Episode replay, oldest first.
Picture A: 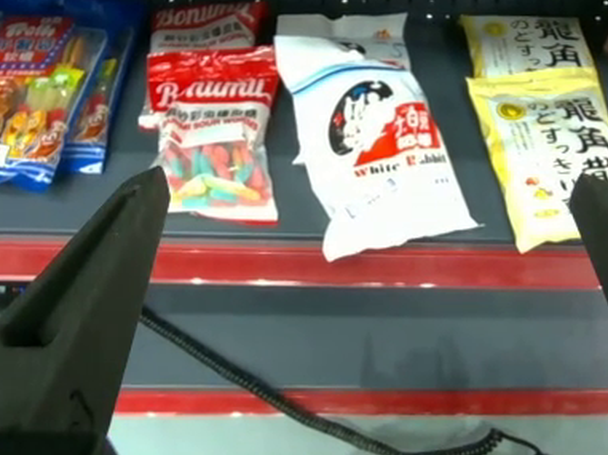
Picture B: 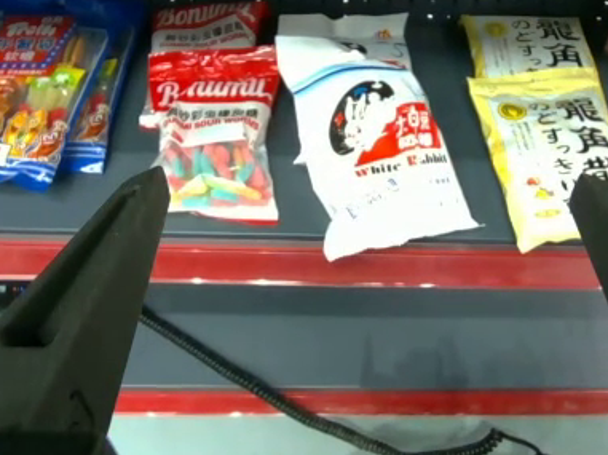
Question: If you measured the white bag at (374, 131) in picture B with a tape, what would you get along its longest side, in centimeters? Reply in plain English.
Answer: Probably 17.8 centimeters.

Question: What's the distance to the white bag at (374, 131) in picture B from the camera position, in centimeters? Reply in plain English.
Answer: 45.0 centimeters or so.

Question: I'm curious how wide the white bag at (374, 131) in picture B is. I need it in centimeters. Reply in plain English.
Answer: It measures about 11.6 centimeters.

